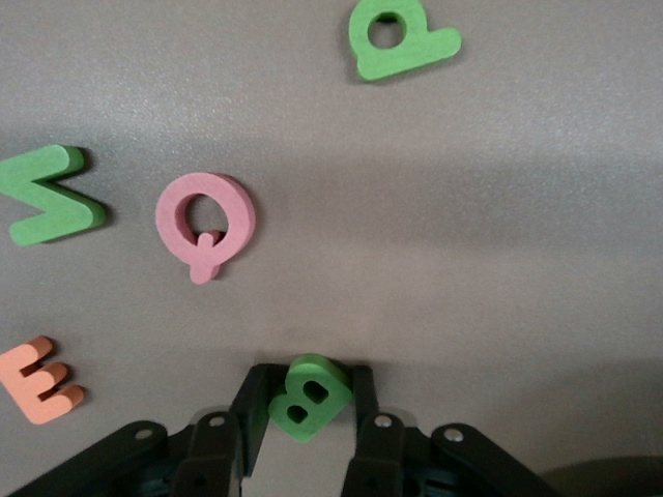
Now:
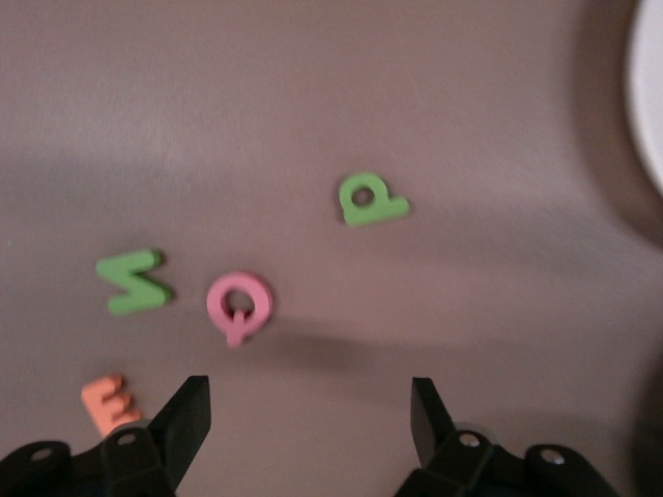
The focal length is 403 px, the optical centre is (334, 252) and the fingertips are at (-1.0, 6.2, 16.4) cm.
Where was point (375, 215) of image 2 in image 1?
[407, 61]
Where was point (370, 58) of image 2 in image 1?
out of view
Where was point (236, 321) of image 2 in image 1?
[203, 244]
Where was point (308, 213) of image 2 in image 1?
[301, 69]
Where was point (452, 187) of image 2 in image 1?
[527, 10]
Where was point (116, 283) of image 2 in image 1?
[19, 199]
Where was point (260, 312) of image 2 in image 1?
[237, 229]
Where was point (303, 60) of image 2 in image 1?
out of view
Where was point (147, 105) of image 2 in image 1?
out of view
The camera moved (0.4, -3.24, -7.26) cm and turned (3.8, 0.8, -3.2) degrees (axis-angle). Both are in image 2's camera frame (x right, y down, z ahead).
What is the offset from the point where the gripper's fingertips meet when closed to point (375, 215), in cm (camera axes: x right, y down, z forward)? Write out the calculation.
In image 1: (407, 61)
Lens distortion: small
With the camera's turn undone = (407, 61) rotated by (-3.8, -0.8, 3.2) degrees = (409, 97)
Disparity in y = 97 - 215 = -118 px
Pixels from centre = 97 - 252 = -155 px
Depth = (focal length * move down - pixels from centre * move ahead) / disparity = (403 * (-3.24) - (-155) * (-7.26)) / (-118) = (-1305.72 - 1125.3) / (-118) = -2431.02 / (-118) = 20.6 cm
Right of the camera = (x - centre x) * depth / focal length = (375 - 334) * 20.6 / 403 = 2.1 cm
Down from the camera = (y - centre y) * depth / focal length = (215 - 252) * 20.6 / 403 = -1.9 cm
From the fingertips = (right, down, depth) - fingertips = (2.1, -1.9, 20.6) - (-1.0, 6.2, 16.4) = (3.1, -8.1, 4.2) cm
Between the fingers? no
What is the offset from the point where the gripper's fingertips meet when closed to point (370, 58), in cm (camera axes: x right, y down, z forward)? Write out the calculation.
In image 1: out of view, so can't triangulate
Depth ≈ 19.5 cm
Right of the camera = (x - centre x) * depth / focal length = (370 - 334) * 19.5 / 403 = 1.7 cm
Down from the camera = (y - centre y) * depth / focal length = (58 - 252) * 19.5 / 403 = -9.4 cm
From the fingertips = (right, down, depth) - fingertips = (1.7, -9.4, 19.5) - (-1.0, 6.2, 16.4) = (2.7, -15.6, 3.1) cm
Between the fingers? no
